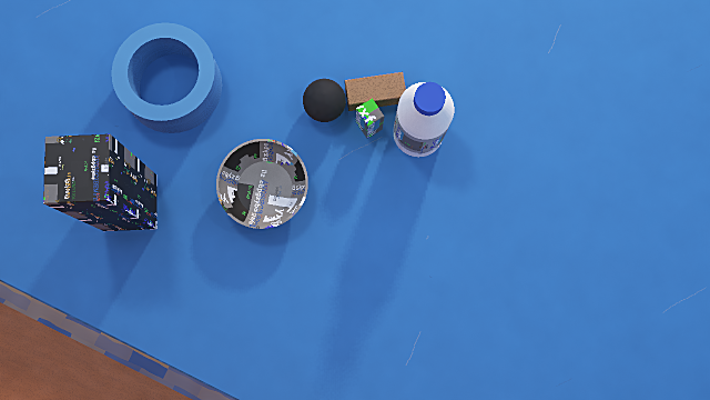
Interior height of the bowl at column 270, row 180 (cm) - 2.6 centimeters
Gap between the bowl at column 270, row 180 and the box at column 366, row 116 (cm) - 7.7 centimeters
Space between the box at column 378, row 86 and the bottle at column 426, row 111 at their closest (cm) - 0.8 centimeters
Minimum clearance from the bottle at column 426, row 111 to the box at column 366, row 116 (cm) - 1.2 centimeters
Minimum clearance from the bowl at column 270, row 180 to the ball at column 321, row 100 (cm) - 4.3 centimeters
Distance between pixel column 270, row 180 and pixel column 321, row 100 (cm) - 10.5 centimeters
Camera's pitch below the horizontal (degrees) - 79 deg
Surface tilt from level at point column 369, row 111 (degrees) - 0 deg
